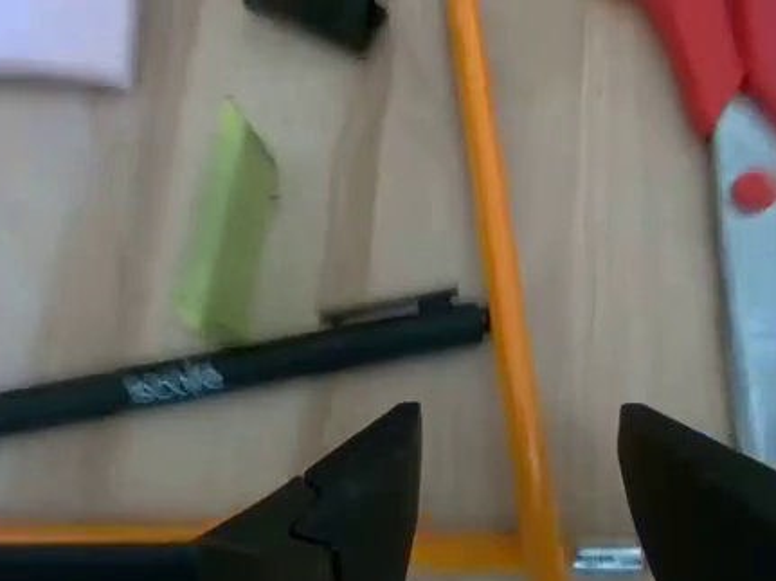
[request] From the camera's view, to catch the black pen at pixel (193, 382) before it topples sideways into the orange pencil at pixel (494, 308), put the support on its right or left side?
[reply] right
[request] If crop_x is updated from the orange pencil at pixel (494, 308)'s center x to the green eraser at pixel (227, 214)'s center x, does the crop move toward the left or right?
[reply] left
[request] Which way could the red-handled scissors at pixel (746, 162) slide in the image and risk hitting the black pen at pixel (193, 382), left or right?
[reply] left
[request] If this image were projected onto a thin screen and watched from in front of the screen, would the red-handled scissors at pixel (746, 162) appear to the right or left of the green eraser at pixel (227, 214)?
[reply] right
